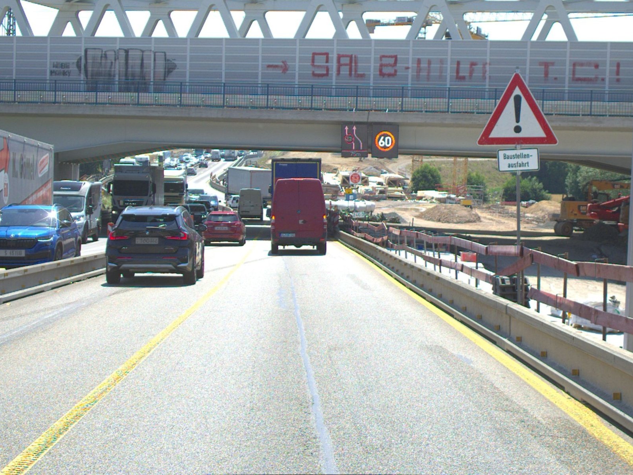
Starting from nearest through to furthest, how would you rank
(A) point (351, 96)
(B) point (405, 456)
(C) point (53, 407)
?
(B) point (405, 456) < (C) point (53, 407) < (A) point (351, 96)

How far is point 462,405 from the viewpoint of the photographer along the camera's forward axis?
35.6ft

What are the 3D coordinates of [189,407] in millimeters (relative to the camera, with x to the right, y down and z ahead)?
(-992, 1317, 10589)

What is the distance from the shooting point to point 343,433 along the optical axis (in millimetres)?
9370

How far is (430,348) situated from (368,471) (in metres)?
7.33

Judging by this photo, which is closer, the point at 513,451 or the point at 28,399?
the point at 513,451

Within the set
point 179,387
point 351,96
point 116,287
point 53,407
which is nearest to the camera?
point 53,407

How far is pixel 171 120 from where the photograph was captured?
236ft

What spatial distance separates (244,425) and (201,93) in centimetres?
6404

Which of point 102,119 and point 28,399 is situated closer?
point 28,399

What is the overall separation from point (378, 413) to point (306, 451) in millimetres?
1774

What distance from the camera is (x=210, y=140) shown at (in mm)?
71685

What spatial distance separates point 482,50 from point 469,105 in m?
10.6

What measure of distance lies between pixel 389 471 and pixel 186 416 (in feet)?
8.23

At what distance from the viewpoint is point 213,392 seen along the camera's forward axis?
11.5 m

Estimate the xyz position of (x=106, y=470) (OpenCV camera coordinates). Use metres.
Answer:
(-1.24, 1.36, 7.98)

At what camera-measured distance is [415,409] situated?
10.5 metres

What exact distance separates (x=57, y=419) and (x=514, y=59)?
71.9 m

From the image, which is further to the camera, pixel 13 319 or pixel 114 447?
pixel 13 319

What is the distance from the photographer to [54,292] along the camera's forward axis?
24.9 m

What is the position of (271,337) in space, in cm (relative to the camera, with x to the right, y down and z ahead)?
(-56, 121, 1666)

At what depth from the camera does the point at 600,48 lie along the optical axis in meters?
78.4

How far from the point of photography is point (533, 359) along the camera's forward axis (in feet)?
45.1
